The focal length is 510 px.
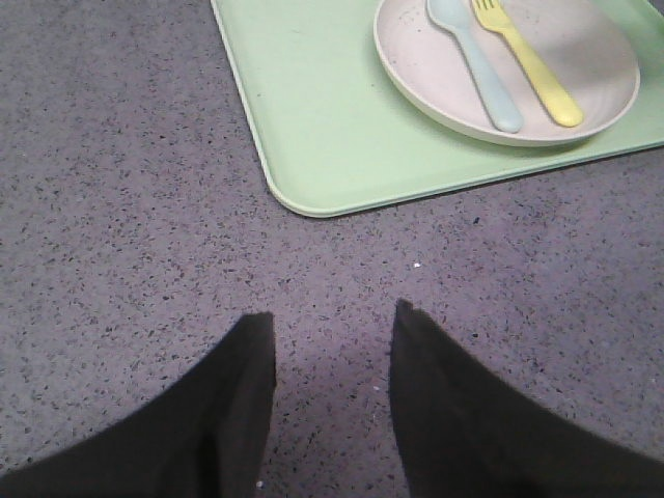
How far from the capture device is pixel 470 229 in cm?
32.2

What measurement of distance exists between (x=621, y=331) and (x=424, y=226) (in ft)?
0.412

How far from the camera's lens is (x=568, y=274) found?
31.1 centimetres

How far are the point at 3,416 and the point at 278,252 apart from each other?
6.13 inches

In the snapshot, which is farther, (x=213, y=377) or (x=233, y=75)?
(x=233, y=75)

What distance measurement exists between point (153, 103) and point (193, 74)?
0.131 ft

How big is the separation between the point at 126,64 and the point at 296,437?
0.288 m

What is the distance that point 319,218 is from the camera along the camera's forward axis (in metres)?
0.317

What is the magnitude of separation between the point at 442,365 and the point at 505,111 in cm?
31.4

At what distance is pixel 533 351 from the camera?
0.282 m

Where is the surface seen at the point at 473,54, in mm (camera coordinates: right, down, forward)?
(109, -132, 395)

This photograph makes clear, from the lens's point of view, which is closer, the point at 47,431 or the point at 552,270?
the point at 47,431

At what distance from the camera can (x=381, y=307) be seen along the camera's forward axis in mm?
289

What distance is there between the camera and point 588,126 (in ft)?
1.185

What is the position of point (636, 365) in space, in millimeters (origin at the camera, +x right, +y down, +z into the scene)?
(167, 77, 282)

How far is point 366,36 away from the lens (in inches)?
16.35

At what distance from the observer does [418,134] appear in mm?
361

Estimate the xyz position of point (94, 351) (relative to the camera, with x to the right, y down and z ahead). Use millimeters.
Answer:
(-121, 64, 261)

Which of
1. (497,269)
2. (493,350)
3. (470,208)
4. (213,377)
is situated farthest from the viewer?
(470,208)

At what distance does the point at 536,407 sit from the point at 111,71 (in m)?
0.378

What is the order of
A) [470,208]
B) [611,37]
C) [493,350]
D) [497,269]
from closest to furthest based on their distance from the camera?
1. [493,350]
2. [497,269]
3. [470,208]
4. [611,37]

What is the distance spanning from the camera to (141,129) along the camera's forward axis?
0.344 m

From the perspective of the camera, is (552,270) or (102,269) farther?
(552,270)
